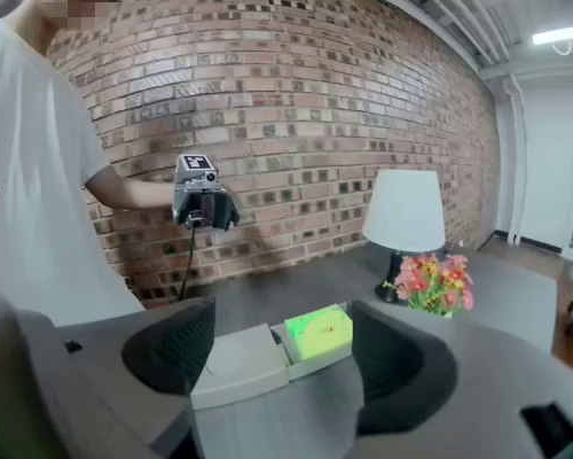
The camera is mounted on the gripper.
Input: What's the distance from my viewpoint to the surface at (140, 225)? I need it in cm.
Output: 51.3
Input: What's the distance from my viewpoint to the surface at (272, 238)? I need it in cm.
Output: 67.9
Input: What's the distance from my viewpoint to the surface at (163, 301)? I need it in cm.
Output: 61.0
